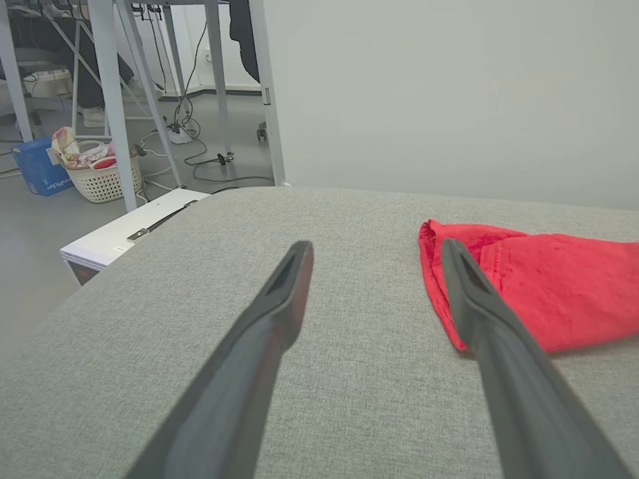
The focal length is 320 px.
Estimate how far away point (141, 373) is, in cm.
22.5
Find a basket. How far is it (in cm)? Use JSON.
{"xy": [96, 183], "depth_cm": 116.9}
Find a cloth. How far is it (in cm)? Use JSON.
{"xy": [590, 290], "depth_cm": 24.5}
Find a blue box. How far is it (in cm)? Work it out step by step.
Position in the image: (42, 171)
Endpoints: (29, 142), (54, 193)
Span in pixels = sqrt((54 - 29)^2 + (193 - 142)^2) = 57 px
True span: about 20.7 cm
Distance from the camera = focal length * true span / span in pixels = 320 * 20.7 / 57 = 116.2 cm
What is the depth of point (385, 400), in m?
0.21
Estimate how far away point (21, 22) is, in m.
1.64
